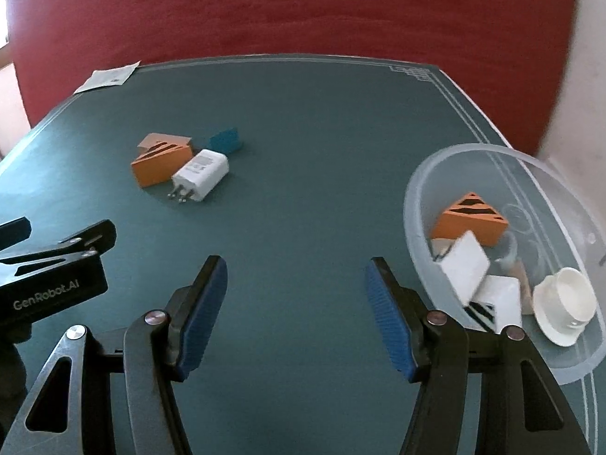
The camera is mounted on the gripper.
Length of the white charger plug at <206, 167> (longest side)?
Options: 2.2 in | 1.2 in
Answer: 2.2 in
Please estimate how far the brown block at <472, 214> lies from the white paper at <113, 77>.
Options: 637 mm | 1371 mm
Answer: 637 mm
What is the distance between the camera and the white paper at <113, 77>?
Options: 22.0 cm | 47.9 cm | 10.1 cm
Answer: 47.9 cm
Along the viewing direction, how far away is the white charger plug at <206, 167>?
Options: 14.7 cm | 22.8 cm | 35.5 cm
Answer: 22.8 cm
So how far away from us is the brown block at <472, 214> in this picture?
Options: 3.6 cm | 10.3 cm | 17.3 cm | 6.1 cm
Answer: 17.3 cm
